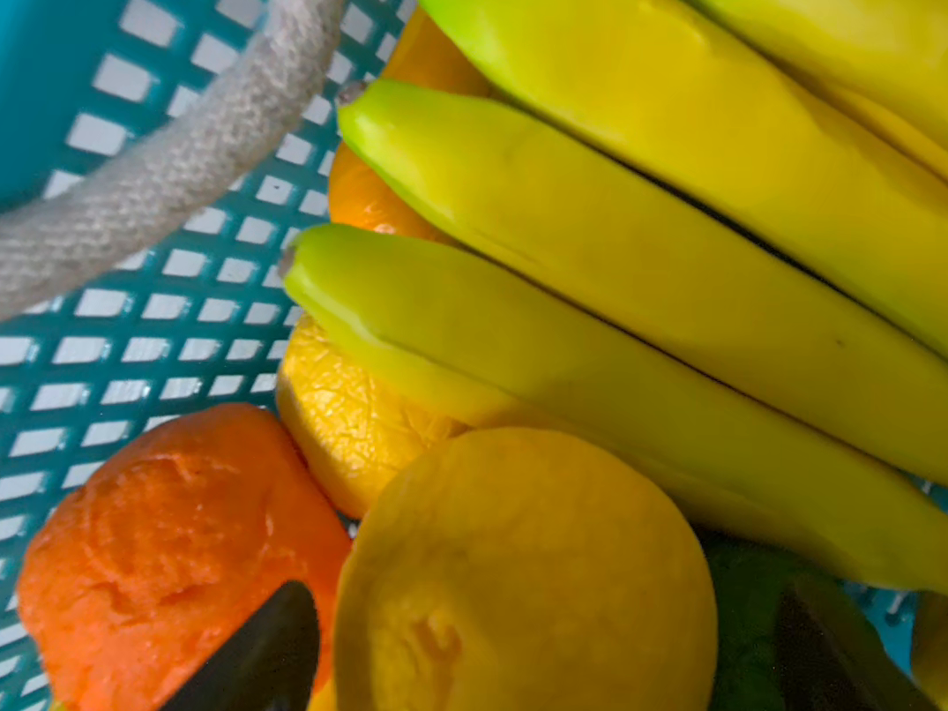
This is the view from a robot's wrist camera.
### To group a napkin with the bananas, which side of the photo, right or left, should it be placed on?
right

### Which object has less sideways clearance from the picture's left border, the orange toy fruit at (157, 550) or the round yellow fruit at (523, 660)?
the orange toy fruit

### Does the bananas sit sideways between the round yellow fruit at (523, 660) and the image's right edge?
yes

### In a top-to-bottom list of what's in the photo, would the bananas be placed ahead of the round yellow fruit at (523, 660)?
yes

### Were the photo printed and hung upside down on a wall, which of the round yellow fruit at (523, 660) or the bananas would be seen nearer the ceiling?
the round yellow fruit

### From the camera's view, which side of the gripper is the orange toy fruit at (157, 550) not on, left or right?
right

